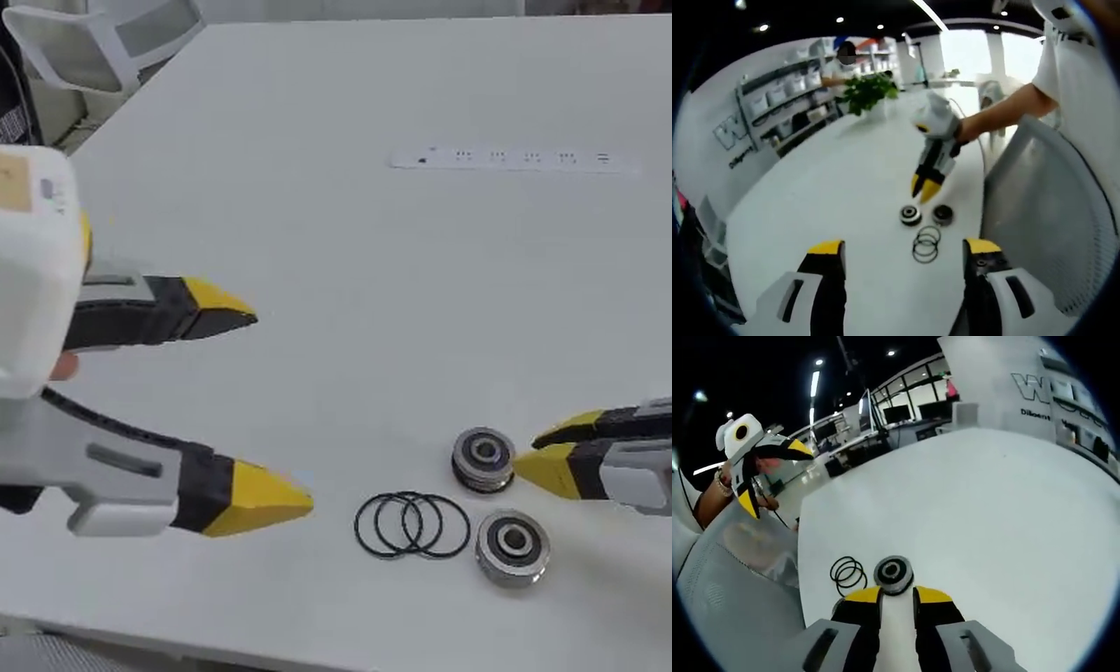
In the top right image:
If I'm looking through this camera, how far away is the spot at pixel (908,164)?
439 mm

I'd like the distance from the camera to the spot at pixel (961,281).
169 mm

How far back from the lens is the spot at pixel (889,209)?
321 mm

checking depth order, the spot at pixel (827,255) or the spot at pixel (979,55) nearer the camera?
the spot at pixel (827,255)

Compute the depth of the spot at pixel (852,249) in camera coordinates.
253 mm

What's the distance to the spot at pixel (934,70) from the camera position?
3985 mm

distance from the spot at pixel (889,209) to the spot at pixel (908,164)?
166 mm

how far the spot at pixel (979,55) from the spot at pixel (934,70)
1652 mm

